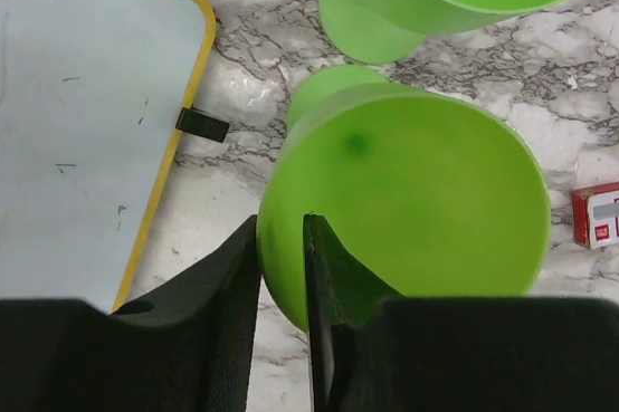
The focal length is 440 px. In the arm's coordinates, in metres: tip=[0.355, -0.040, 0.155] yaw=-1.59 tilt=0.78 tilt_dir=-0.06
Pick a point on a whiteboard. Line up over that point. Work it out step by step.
Whiteboard: pixel (70, 53)
Going straight down, the gripper lands at: (283, 178)
Error right in the image ≈ -0.104 m
Error up in the image ≈ 0.070 m
Image right, in the arm's axes = (cos(yaw), sin(yaw)) = (cos(-1.59), sin(-1.59)) = (-0.019, -1.000)
Image up, in the arm's axes = (-sin(yaw), cos(yaw)) = (1.000, -0.019)
Move = error right × image right + error up × image up = -0.104 × (-0.019, -1.000) + 0.070 × (1.000, -0.019) = (0.072, 0.103) m
New position = tip + move = (0.355, -0.040) + (0.072, 0.103) = (0.427, 0.063) m
Distance to move = √(0.072² + 0.103²) = 0.126 m
Already lined up (within 0.02 m)? 0.126 ≥ 0.02, so no
